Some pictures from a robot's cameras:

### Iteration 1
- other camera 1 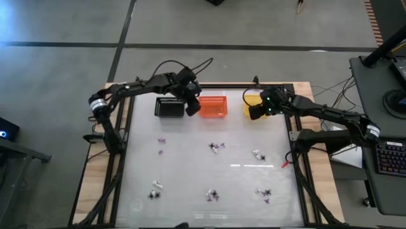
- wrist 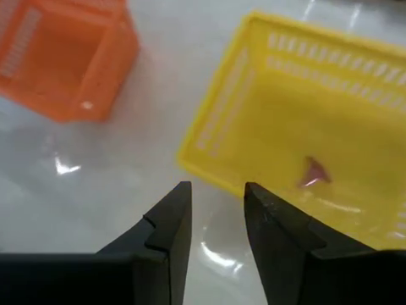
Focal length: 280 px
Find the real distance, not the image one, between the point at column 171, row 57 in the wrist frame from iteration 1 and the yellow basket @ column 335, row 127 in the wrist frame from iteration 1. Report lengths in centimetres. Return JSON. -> {"estimate_cm": 15}
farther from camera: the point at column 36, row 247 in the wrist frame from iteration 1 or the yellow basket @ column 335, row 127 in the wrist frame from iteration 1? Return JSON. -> {"estimate": "point at column 36, row 247 in the wrist frame from iteration 1"}

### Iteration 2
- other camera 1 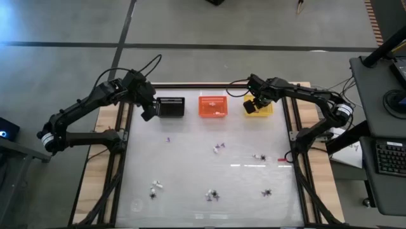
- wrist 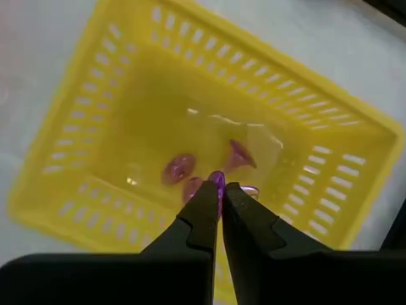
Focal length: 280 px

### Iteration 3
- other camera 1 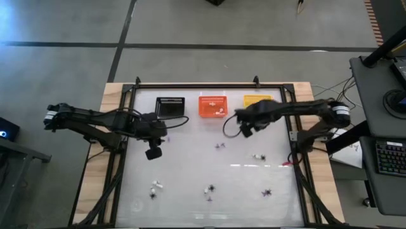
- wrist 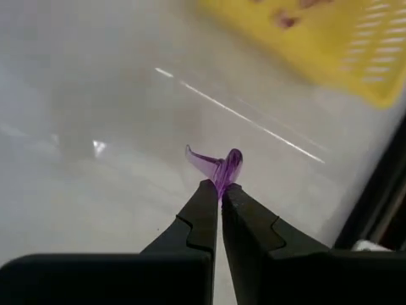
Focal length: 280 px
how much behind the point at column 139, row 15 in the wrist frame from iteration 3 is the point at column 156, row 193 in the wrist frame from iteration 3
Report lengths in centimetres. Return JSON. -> {"estimate_cm": 3}
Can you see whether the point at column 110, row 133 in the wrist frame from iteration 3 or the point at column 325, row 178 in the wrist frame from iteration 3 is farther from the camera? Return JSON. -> {"estimate": "point at column 325, row 178 in the wrist frame from iteration 3"}
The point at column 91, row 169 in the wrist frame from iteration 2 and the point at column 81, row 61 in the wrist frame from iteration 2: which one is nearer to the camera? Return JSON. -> {"estimate": "point at column 81, row 61 in the wrist frame from iteration 2"}
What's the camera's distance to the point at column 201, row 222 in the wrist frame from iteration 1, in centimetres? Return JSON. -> {"estimate_cm": 22}
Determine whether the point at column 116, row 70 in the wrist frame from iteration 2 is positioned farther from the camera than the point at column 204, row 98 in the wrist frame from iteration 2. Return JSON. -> {"estimate": false}
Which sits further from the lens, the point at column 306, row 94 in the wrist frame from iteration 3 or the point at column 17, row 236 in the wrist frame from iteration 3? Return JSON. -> {"estimate": "point at column 306, row 94 in the wrist frame from iteration 3"}
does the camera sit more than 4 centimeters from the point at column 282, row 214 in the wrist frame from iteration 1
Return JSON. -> {"estimate": true}
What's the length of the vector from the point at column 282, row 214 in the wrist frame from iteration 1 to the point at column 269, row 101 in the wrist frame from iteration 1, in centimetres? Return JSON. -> {"estimate_cm": 16}
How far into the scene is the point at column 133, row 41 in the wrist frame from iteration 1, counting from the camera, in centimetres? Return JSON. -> {"estimate_cm": 25}
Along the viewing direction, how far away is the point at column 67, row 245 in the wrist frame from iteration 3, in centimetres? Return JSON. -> {"estimate_cm": 19}
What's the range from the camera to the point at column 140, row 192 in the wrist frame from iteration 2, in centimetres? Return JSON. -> {"estimate_cm": 17}
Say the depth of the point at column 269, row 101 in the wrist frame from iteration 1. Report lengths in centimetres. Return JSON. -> {"estimate_cm": 22}
